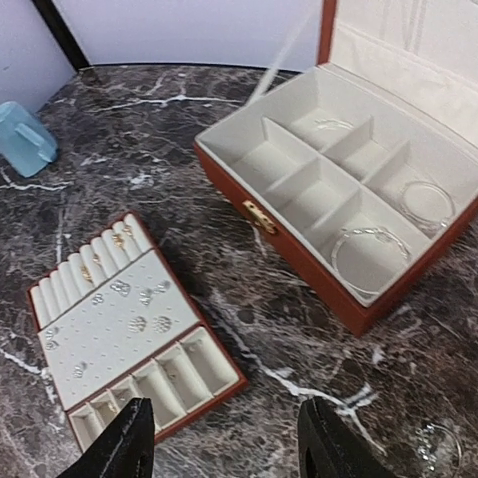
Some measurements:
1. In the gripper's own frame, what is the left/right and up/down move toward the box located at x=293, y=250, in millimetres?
51 mm right, 31 mm down
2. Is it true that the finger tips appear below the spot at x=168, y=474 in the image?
no
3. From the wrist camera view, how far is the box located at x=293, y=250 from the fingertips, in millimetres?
~178 mm
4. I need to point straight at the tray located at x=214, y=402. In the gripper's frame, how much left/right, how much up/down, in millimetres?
8 mm left, 121 mm down
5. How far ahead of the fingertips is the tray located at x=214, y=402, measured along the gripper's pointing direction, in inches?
~3.8 in
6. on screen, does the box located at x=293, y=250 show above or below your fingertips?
above
